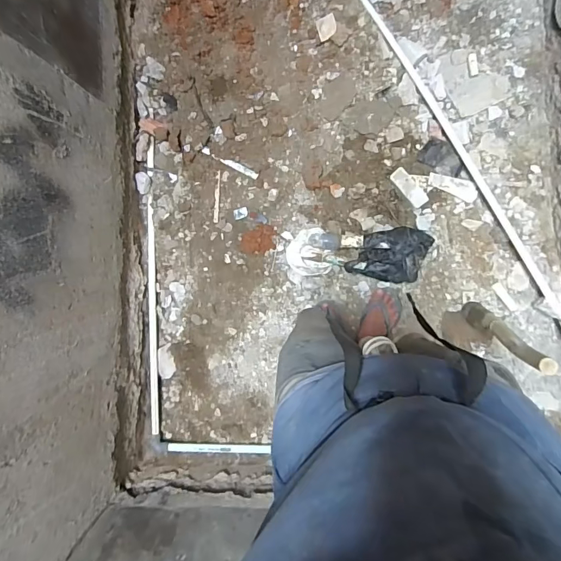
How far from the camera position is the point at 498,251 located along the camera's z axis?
1.39 meters

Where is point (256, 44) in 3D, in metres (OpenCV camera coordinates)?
(-0.094, -0.920, 1.448)

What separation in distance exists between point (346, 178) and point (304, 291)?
0.43 m

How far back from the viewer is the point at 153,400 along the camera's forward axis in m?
1.61

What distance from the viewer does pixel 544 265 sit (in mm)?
1383

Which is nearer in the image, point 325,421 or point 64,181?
point 325,421

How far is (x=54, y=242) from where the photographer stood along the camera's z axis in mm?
985

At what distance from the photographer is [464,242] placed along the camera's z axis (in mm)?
1399

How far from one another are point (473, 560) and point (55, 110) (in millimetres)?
1134

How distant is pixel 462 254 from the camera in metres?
1.40

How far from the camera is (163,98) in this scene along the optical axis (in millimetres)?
1412

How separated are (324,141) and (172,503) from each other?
125.4 centimetres

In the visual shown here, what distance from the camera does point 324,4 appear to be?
1.37 metres

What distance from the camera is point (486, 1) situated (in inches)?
52.10

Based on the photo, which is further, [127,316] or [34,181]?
[127,316]

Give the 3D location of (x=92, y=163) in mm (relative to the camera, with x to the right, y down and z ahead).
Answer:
(-560, -355, 1130)

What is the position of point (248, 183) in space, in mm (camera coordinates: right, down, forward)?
(-124, -377, 1481)

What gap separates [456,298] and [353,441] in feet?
3.68

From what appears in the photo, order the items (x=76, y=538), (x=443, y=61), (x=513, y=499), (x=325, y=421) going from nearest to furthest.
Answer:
(x=513, y=499) → (x=325, y=421) → (x=76, y=538) → (x=443, y=61)

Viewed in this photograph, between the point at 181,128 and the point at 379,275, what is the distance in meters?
0.89

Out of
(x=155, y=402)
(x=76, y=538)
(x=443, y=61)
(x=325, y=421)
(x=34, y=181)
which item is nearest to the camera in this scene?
(x=325, y=421)

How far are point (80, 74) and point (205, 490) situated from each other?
1.33 metres

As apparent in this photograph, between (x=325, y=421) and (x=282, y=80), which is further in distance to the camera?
(x=282, y=80)
